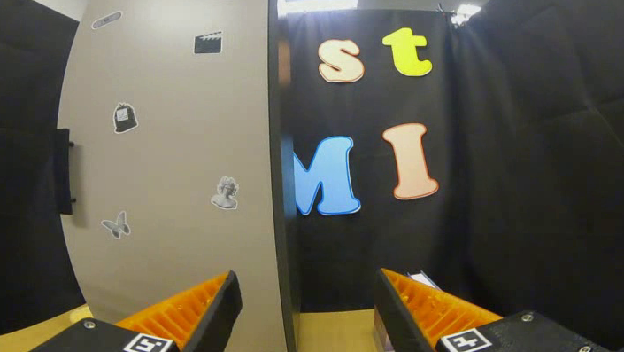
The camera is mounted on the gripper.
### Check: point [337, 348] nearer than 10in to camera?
no

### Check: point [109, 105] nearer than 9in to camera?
no

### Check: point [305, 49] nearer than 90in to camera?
yes

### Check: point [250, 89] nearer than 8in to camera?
no

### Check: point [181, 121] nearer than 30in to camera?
yes

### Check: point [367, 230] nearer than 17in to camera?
no

